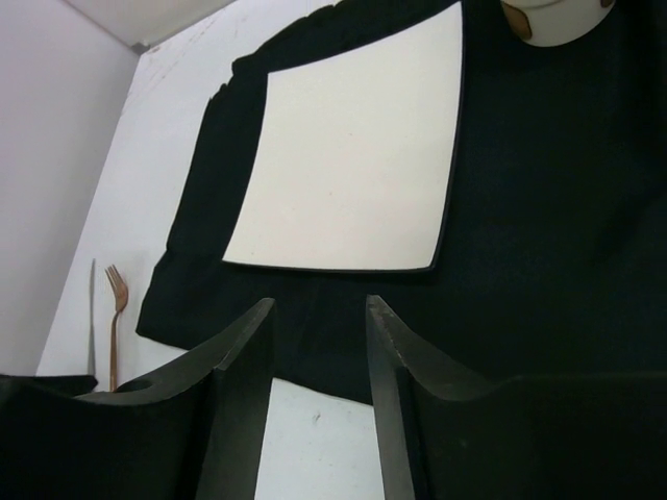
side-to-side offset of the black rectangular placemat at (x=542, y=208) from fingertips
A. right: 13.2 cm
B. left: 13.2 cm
A

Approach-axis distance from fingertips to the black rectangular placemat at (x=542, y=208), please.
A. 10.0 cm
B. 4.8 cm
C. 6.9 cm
A

